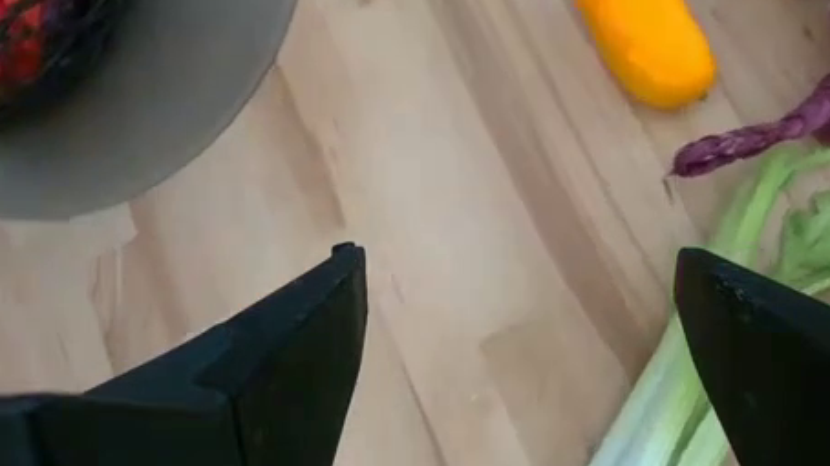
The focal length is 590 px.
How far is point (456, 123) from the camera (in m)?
0.395
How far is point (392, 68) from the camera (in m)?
0.409
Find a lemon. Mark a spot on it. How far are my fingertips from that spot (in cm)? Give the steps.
Where the fingertips would meet: at (529, 269), depth ≈ 10.9 cm
Lemon: at (638, 24), depth ≈ 34.3 cm
Ahead = object depth - fingertip depth = 34.3 - 10.9 = 23.4 cm
Right of the fingertips ≈ 8.7 cm
Down from the fingertips ≈ -10.2 cm
Distance = sqrt(ahead^2 + right^2 + down^2) = sqrt(23.4^2 + 8.7^2 + (-10.2)^2) = 27.0 cm
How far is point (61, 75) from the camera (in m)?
0.394
